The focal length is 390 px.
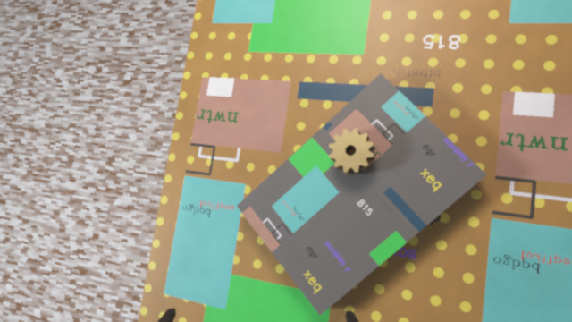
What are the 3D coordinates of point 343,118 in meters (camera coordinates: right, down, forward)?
(0.052, -0.038, 0.356)

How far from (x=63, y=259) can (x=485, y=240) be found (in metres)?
1.388

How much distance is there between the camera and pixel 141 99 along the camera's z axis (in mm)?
1338

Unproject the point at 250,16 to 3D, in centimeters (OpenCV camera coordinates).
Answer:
(-3.8, -15.5, 42.4)

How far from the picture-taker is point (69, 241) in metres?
1.338

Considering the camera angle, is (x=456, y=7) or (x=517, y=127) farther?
(x=456, y=7)

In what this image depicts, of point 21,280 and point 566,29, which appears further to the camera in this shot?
point 21,280

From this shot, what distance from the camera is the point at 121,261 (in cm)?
126.5

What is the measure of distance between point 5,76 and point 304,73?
1.622 m

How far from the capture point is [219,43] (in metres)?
0.430

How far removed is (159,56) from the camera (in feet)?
4.406

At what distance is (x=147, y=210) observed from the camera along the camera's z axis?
1266mm

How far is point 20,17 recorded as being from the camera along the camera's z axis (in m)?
1.571

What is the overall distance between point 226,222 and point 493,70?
284mm

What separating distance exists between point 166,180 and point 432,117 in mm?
276

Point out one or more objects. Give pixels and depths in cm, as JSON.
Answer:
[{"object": "gear", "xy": [348, 145], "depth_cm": 33.2}, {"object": "book", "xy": [356, 209], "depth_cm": 34.0}]

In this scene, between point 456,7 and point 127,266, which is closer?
point 456,7

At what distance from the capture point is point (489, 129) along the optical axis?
0.338 metres
